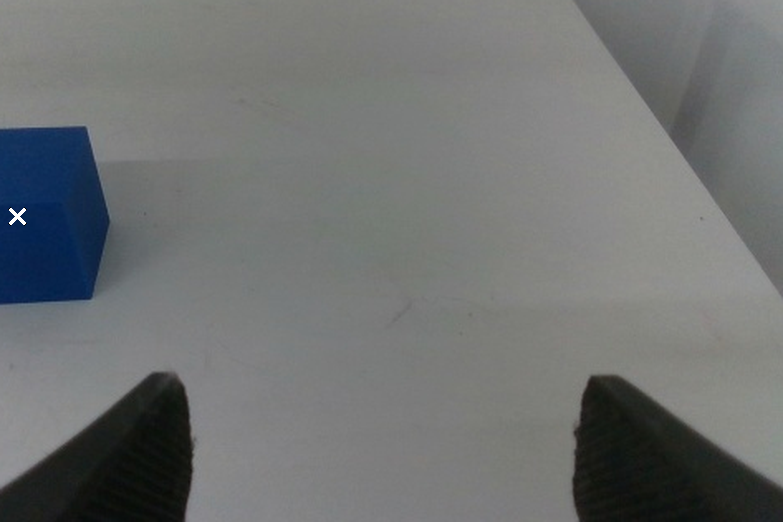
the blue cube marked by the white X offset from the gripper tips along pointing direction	6.2in
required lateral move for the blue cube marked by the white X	left
